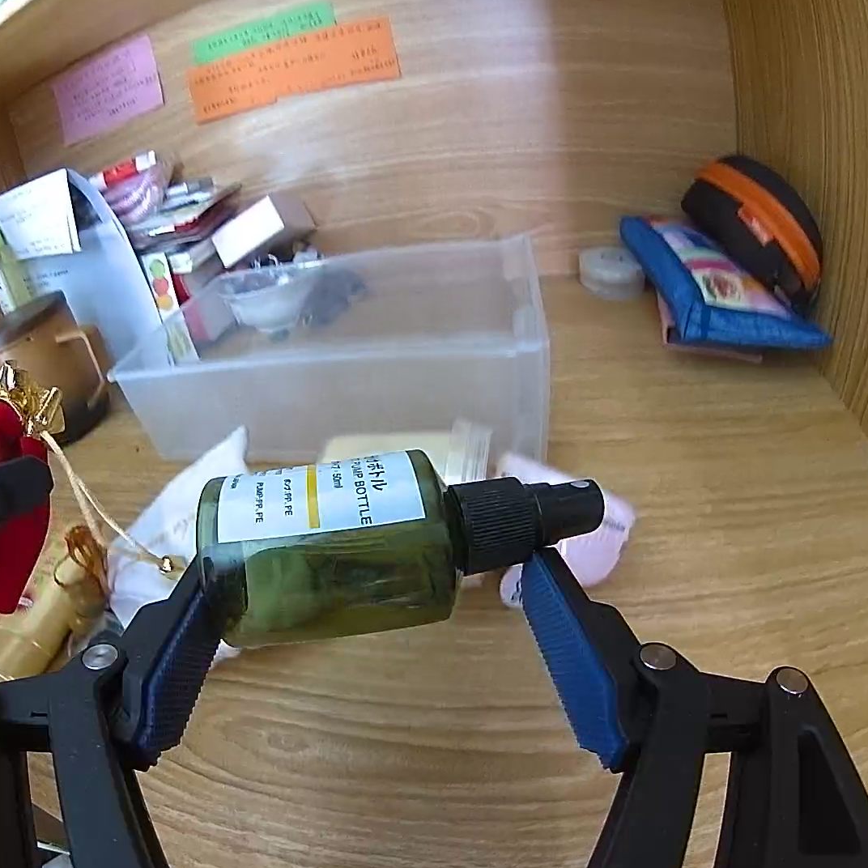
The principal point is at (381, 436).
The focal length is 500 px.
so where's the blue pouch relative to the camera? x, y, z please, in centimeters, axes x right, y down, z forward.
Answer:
(22.1, -8.2, 25.9)
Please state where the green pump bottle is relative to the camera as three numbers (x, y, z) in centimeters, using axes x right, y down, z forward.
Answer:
(-0.5, 2.2, 9.4)
